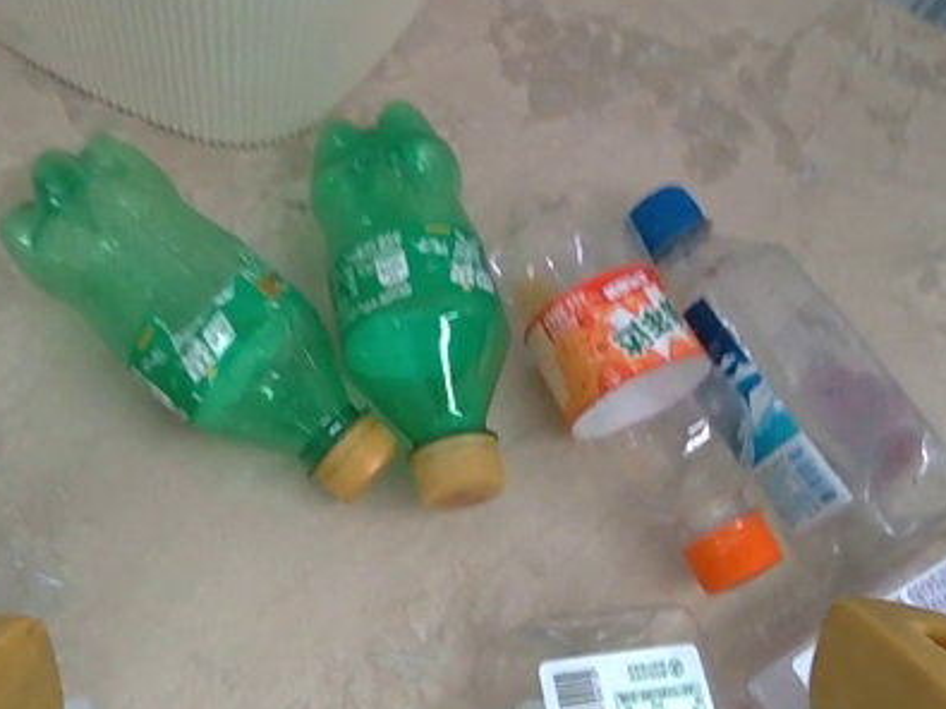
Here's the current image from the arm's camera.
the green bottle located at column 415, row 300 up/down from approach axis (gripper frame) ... 3 inches down.
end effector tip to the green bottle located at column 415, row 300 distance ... 9 inches.
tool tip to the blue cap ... 13 inches.
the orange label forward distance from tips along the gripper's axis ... 9 inches.
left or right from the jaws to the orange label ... Right.
